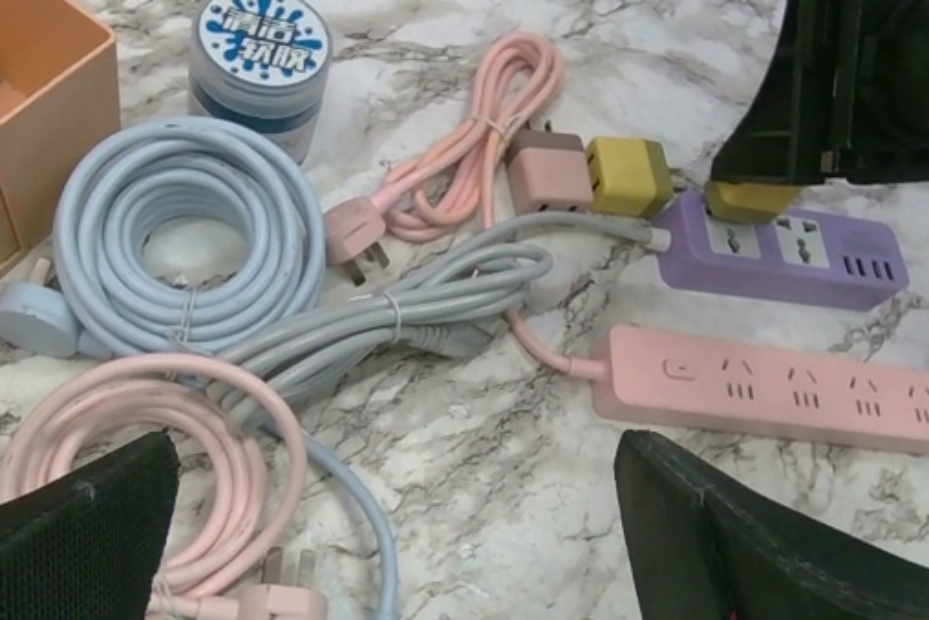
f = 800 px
In this photo, is the gripper on the right or the left side of the pink power strip?
Answer:
Left
Would moving the gripper ahead by 88 millimetres leave its fingertips short of the pink power strip? Yes or no?
Answer:
Yes
